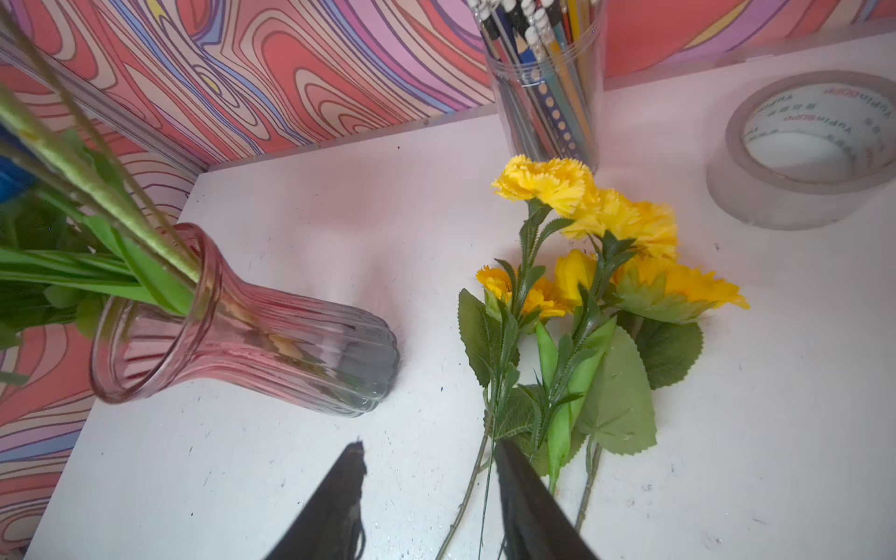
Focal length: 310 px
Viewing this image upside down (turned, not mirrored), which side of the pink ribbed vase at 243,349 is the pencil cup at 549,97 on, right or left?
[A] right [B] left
[B] left
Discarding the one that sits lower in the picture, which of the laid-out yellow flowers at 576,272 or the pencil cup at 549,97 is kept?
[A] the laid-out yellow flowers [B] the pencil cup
[B] the pencil cup
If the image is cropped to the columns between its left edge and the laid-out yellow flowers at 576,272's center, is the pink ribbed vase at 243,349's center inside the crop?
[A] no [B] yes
[B] yes
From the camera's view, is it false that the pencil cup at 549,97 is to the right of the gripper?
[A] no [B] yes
[A] no
